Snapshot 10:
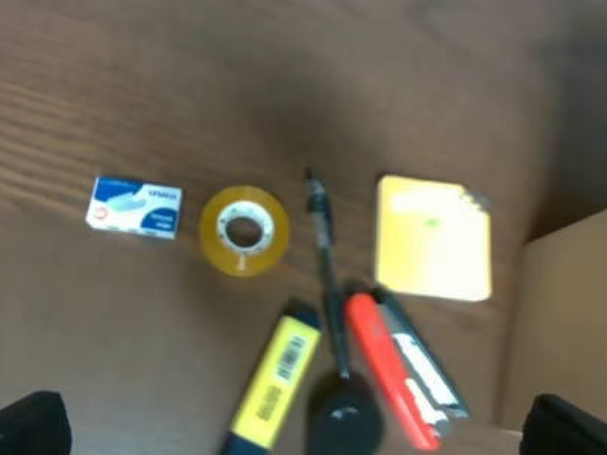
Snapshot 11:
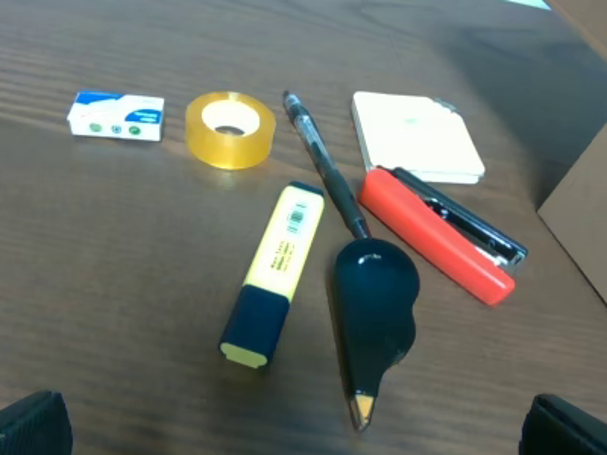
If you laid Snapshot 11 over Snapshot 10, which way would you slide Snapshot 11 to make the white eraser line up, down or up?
down
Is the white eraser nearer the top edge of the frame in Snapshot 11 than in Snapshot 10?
yes
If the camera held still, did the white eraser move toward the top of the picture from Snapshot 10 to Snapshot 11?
yes
